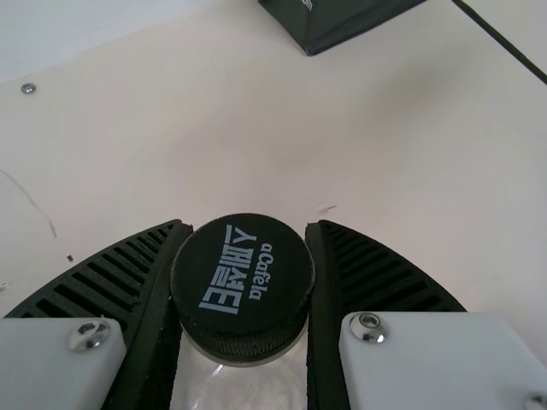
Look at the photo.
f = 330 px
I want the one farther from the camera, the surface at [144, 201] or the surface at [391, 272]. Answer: surface at [144, 201]
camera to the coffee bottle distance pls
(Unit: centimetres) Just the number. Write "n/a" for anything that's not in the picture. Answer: 9.0
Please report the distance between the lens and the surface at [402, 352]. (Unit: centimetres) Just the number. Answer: 6.3
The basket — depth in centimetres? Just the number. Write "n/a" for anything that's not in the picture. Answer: n/a
